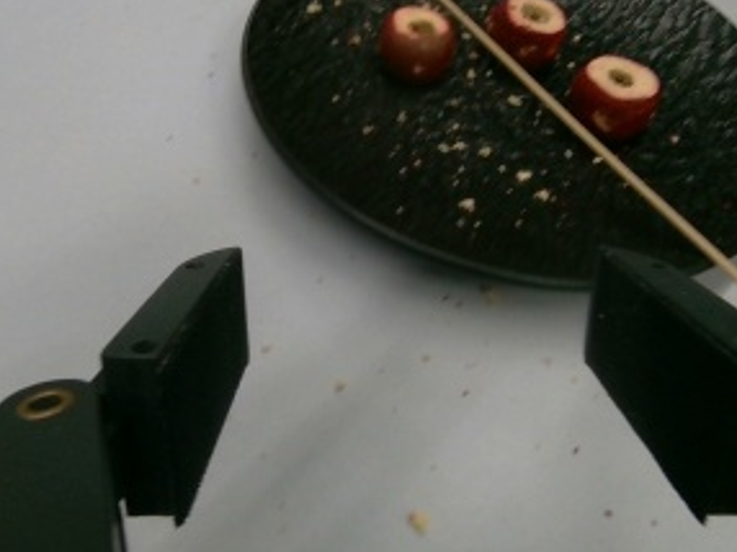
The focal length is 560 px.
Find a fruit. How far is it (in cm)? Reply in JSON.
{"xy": [416, 29], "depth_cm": 21.8}
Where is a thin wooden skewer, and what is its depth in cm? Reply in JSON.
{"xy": [653, 197], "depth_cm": 18.7}
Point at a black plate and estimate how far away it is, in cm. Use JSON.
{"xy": [444, 161], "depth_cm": 19.6}
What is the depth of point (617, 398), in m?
0.093
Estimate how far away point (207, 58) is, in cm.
23.4
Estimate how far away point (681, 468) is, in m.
0.078
